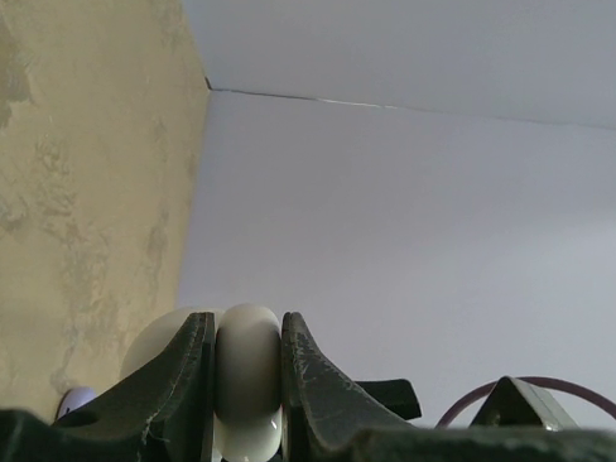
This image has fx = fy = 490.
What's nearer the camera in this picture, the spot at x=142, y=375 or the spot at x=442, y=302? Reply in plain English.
Should be the spot at x=142, y=375.

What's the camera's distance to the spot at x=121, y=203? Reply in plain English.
Roughly 19.3 inches from the viewpoint.

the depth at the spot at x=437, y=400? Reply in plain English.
It's roughly 30.6 inches from the lens.

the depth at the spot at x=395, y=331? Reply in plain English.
Its depth is about 31.4 inches.

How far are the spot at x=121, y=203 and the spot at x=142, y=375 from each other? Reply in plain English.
I get 17.1 inches.

